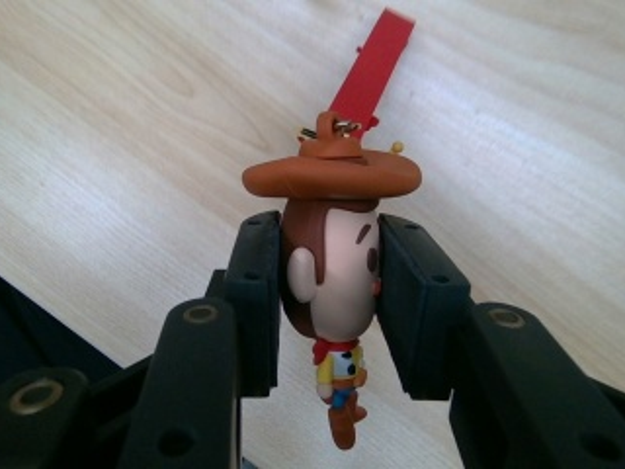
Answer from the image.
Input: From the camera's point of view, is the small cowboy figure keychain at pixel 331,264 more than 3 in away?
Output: yep
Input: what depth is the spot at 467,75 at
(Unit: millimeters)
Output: around 212 mm
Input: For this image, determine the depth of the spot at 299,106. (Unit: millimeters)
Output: around 213 mm
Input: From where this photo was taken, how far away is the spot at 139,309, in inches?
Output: around 8.4 in
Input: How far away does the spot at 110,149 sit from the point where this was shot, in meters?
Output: around 0.214 m
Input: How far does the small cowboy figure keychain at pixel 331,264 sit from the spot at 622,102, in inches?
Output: around 8.0 in
